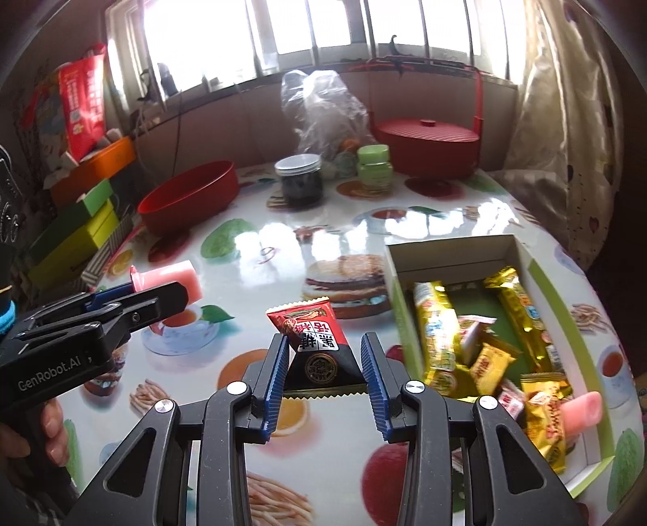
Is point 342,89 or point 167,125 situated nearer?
point 342,89

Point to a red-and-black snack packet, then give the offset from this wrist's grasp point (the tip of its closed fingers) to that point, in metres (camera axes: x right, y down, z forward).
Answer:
(317, 344), offset (-0.003, -0.006, -0.022)

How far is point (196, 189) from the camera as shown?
19.72 inches

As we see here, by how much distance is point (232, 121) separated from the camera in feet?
1.644

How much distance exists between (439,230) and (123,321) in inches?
12.24

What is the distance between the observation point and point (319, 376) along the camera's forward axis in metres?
0.101

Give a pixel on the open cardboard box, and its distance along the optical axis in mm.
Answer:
(453, 249), 213 mm

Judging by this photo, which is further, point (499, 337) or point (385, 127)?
point (385, 127)

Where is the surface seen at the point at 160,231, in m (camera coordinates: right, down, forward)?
(-0.287, -0.078, 0.369)

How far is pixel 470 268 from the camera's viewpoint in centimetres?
22.1

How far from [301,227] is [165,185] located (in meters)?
0.386

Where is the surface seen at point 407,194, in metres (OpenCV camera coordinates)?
(0.129, -0.124, 0.350)

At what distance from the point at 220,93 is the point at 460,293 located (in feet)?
2.119

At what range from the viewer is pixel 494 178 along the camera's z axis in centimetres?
52.3

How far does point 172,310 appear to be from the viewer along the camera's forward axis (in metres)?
0.122

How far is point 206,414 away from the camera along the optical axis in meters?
0.060

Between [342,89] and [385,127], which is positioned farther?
[385,127]

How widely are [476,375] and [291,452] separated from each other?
133 millimetres

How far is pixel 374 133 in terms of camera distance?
0.413m
